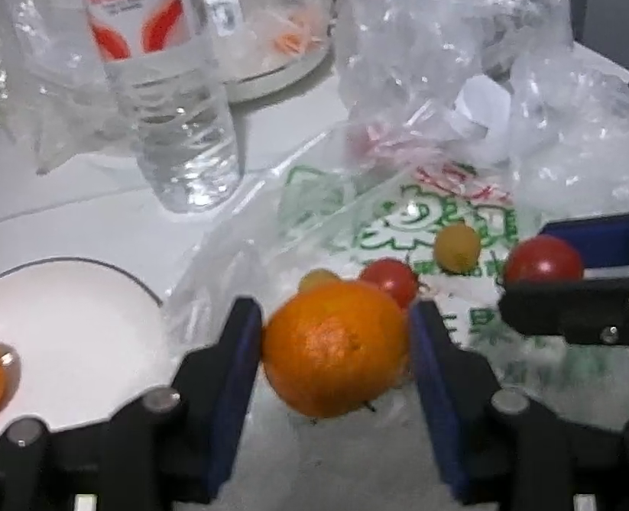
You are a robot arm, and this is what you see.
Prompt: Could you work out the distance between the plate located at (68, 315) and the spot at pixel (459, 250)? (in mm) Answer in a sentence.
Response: The direct distance between the plate located at (68, 315) and the spot at pixel (459, 250) works out to 206 mm.

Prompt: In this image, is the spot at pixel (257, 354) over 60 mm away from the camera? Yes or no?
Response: yes

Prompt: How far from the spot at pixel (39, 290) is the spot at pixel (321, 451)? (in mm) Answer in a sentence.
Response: The spot at pixel (321, 451) and the spot at pixel (39, 290) are 169 mm apart.

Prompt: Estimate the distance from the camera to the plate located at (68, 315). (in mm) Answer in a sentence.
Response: Along the camera's viewing axis, the plate located at (68, 315) is 226 mm out.

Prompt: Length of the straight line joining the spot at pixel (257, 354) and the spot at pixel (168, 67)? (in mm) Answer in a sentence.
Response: Measured point to point, the spot at pixel (257, 354) and the spot at pixel (168, 67) are 172 mm apart.

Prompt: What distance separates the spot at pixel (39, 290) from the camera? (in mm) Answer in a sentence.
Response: The camera is separated from the spot at pixel (39, 290) by 226 mm.

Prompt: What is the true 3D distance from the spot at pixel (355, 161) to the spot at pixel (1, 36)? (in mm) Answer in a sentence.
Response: Measured point to point, the spot at pixel (355, 161) and the spot at pixel (1, 36) are 290 mm apart.

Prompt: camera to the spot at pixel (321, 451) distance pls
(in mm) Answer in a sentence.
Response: The spot at pixel (321, 451) has a depth from the camera of 183 mm.

